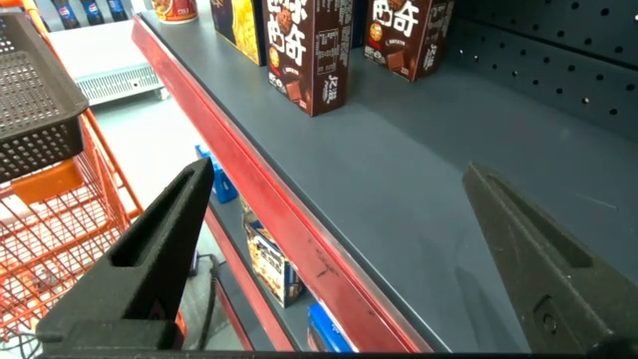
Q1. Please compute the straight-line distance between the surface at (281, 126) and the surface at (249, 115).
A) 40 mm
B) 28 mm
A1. A

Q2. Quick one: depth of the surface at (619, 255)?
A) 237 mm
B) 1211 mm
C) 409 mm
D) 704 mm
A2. A

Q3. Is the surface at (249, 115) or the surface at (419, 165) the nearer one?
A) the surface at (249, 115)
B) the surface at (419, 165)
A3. B

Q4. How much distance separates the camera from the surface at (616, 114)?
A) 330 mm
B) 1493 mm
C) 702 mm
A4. A

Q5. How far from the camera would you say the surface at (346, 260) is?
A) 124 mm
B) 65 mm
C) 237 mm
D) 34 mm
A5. C

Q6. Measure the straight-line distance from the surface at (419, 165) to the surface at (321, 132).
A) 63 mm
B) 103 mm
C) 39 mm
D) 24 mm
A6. B

